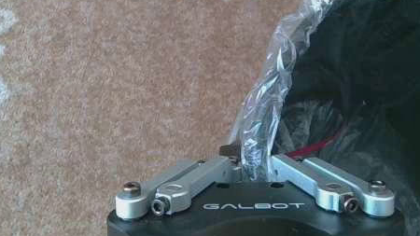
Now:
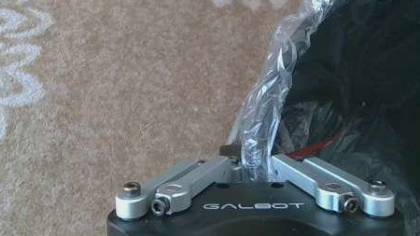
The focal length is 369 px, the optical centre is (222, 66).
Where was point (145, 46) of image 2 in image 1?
[114, 41]
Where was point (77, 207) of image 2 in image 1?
[46, 210]
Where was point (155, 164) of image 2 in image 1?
[127, 162]
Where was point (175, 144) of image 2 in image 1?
[148, 140]
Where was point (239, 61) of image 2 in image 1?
[212, 53]
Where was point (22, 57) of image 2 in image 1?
out of view
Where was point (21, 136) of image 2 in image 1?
out of view
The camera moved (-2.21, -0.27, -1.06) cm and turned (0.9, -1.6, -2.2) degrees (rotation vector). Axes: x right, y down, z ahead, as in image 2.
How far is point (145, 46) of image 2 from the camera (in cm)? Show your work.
Match in image 1: (114, 41)
Lens distortion: small
Without the rotation = (114, 41) rotated by (-0.9, 1.6, 2.2) degrees = (126, 43)
Disparity in x = 126 - 145 = -19 px
Pixels from centre = 126 - 222 = -96 px
Depth = (focal length · move right - pixels from centre · move ahead) / disparity = (369 · (-2.21) - (-96) · (-1.06)) / (-19) = (-815.49 - 101.76) / (-19) = -917.25 / (-19) = 48.3 cm
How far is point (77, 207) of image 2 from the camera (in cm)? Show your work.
Match in image 1: (46, 210)
Lens distortion: small
Without the rotation = (46, 210) rotated by (-0.9, 1.6, 2.2) degrees = (52, 208)
Disparity in x = 52 - 77 = -25 px
Pixels from centre = 52 - 222 = -170 px
Depth = (focal length · move right - pixels from centre · move ahead) / disparity = (369 · (-2.21) - (-170) · (-1.06)) / (-25) = (-815.49 - 180.2) / (-25) = -995.69 / (-25) = 39.8 cm
